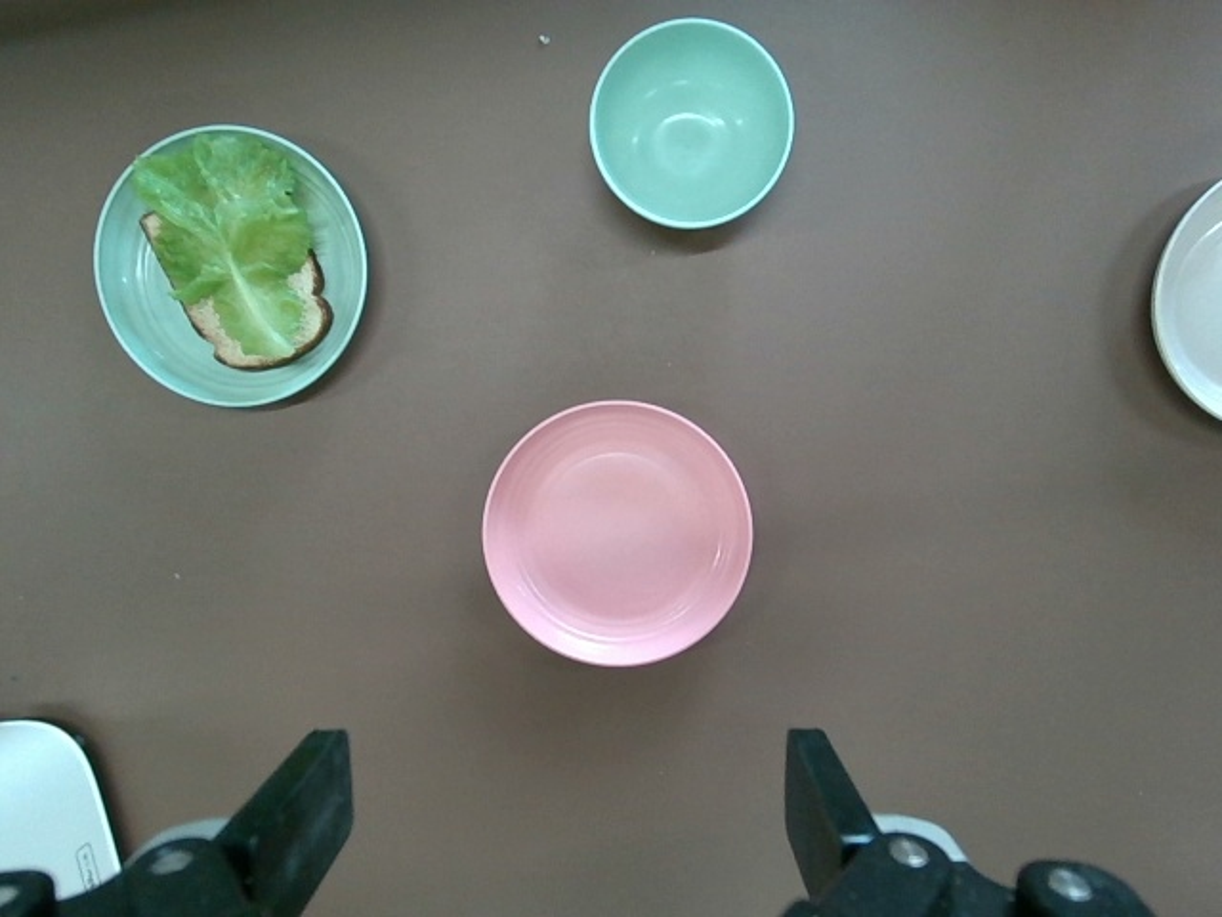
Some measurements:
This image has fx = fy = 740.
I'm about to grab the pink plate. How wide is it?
197 mm
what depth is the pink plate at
566 mm
